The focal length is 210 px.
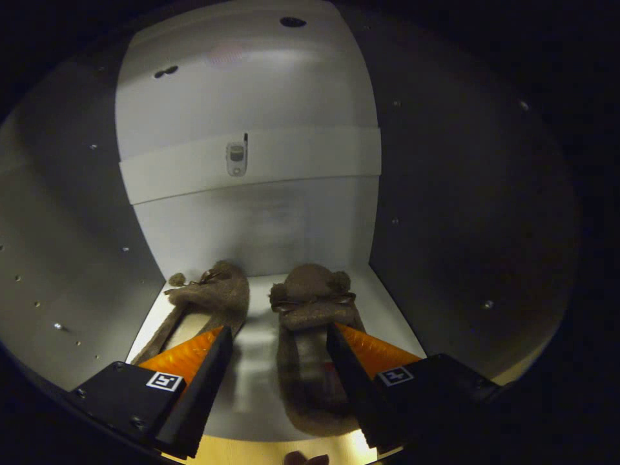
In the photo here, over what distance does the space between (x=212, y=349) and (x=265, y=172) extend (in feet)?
0.72

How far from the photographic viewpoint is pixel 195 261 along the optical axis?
0.29 meters

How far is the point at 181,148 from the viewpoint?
7.98 inches

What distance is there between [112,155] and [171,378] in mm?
293

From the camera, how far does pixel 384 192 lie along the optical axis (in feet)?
0.87

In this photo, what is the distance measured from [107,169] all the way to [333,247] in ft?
1.13

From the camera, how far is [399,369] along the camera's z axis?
0.07 meters

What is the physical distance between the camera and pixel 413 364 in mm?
72

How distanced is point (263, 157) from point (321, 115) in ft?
0.31

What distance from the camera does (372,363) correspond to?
85 mm

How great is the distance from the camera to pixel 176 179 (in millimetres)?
220

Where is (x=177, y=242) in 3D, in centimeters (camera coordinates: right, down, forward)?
(-19.0, 1.5, 26.4)

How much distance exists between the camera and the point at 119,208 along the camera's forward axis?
0.19m

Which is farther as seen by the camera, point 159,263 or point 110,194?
point 159,263

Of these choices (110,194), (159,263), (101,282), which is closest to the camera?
(101,282)

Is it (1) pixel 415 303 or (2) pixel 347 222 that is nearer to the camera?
(1) pixel 415 303

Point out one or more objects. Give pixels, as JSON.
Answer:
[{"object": "shoe cabinet", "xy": [53, 258]}]

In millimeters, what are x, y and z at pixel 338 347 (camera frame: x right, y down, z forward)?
(21, 82, 114)
